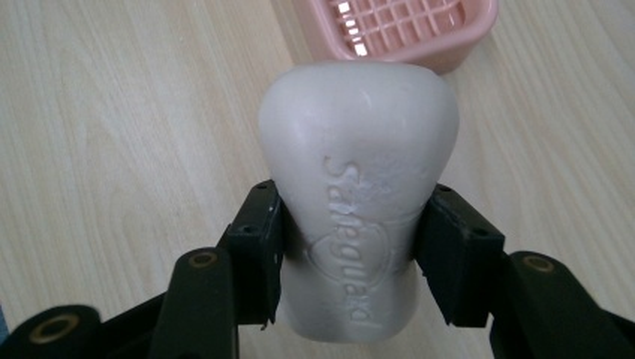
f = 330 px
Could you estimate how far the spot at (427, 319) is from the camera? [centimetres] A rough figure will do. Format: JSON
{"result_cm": 17}
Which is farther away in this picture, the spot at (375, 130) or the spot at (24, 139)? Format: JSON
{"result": "spot at (24, 139)"}
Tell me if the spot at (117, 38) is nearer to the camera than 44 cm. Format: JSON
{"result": true}
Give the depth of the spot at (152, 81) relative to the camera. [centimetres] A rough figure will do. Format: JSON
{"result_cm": 17}
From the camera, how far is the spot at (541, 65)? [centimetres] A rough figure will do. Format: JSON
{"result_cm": 18}
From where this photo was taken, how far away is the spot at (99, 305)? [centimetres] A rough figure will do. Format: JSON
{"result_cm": 16}
